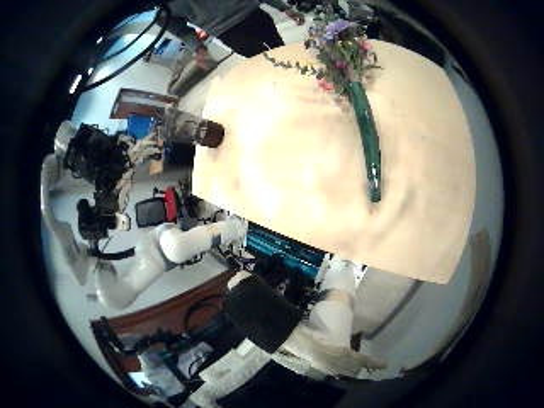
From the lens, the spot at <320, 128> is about 305 millimetres away.
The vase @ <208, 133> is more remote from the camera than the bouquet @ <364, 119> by 256 millimetres.
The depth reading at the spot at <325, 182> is 314 millimetres.
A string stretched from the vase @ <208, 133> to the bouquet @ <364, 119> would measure 528 millimetres.
